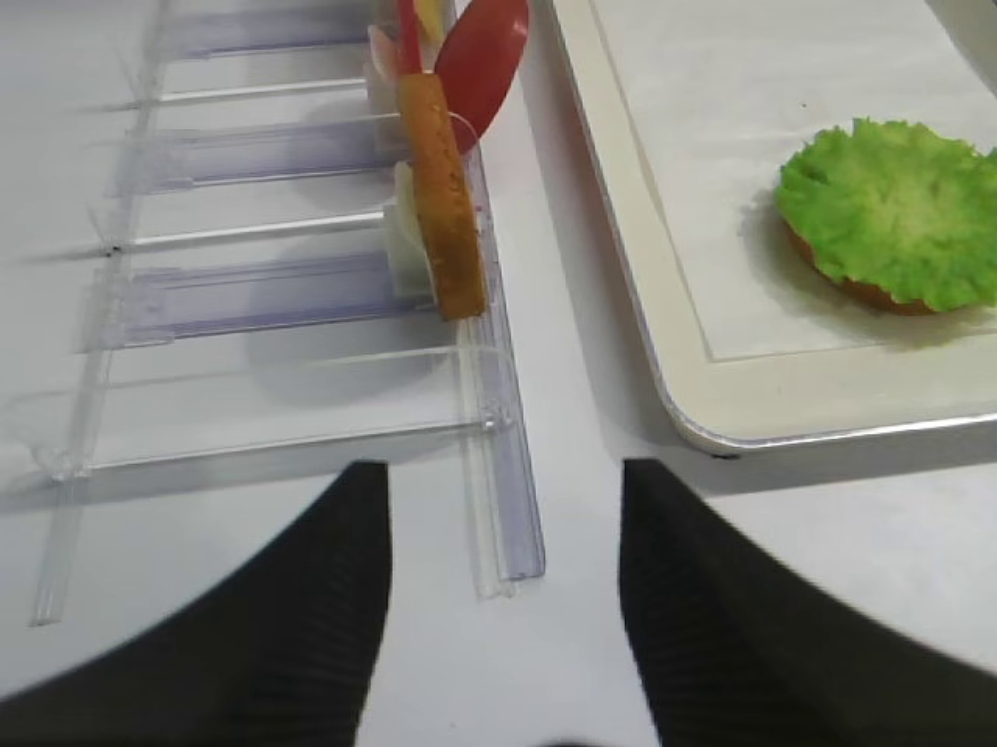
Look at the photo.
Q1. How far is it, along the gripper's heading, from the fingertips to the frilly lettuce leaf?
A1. 0.246 meters

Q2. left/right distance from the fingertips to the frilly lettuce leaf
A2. 0.181 meters right

